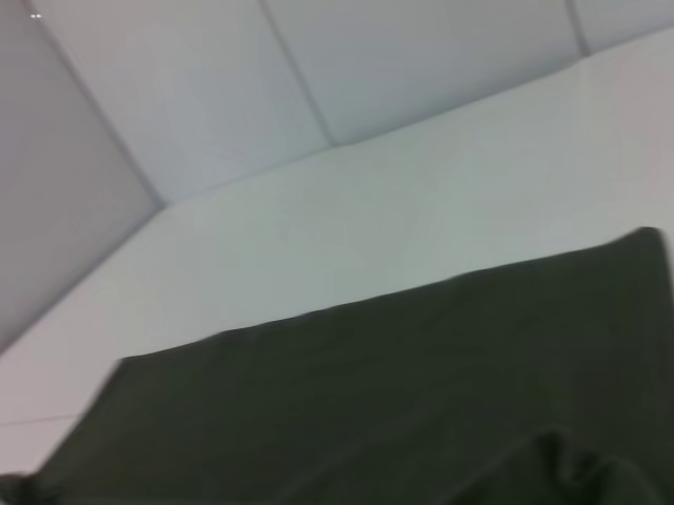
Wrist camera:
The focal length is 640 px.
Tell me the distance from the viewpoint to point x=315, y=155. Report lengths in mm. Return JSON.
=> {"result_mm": 1051}
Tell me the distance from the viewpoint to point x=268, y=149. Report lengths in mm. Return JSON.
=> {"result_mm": 1082}
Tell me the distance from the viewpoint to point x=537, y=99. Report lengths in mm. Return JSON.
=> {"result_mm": 786}
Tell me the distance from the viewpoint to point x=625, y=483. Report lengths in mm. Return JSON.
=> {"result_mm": 284}
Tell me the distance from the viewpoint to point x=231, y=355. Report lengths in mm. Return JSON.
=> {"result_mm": 580}
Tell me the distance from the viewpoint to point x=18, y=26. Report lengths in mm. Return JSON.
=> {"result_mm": 1049}
